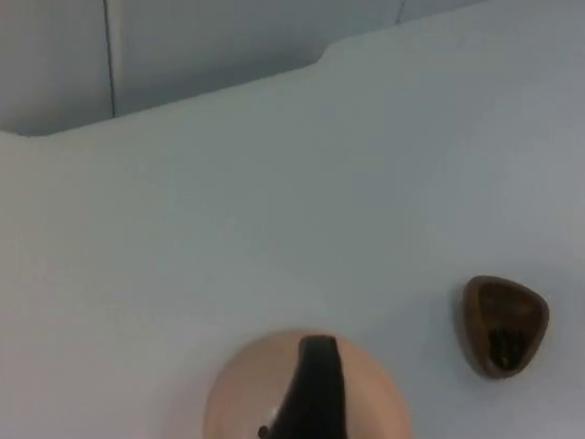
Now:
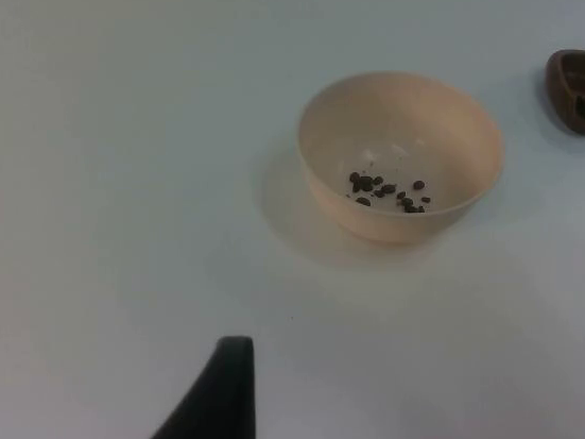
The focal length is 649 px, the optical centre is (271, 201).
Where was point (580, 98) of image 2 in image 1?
[494, 333]
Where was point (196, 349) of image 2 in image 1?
out of view
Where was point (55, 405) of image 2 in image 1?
out of view
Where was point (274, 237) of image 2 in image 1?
out of view
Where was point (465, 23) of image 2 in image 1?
[390, 221]
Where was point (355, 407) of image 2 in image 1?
out of view
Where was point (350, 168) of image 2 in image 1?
[261, 417]
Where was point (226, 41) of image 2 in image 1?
[144, 231]
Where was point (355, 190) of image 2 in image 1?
out of view
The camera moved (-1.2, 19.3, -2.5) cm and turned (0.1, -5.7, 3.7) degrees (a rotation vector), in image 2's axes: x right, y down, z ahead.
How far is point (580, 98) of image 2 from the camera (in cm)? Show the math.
In image 1: (494, 333)
Lens distortion: small
Corrected for the turn = (494, 333) rotated by (-0.1, 5.7, -3.7) degrees = (578, 322)
Parallax in y = 322 − 98 = 224 px
Pixels from centre = 322 − 201 = 121 px
Depth = (focal length × move down − pixels from centre × move ahead) / parallax = (649 × 19.3 − 121 × (-2.5)) / 224 = (12525.7 − (-302.5)) / 224 = 12828.2 / 224 = 57.3 cm
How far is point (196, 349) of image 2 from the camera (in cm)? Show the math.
In image 1: out of view, so can't triangulate
Depth by eye ≈ 43.0 cm
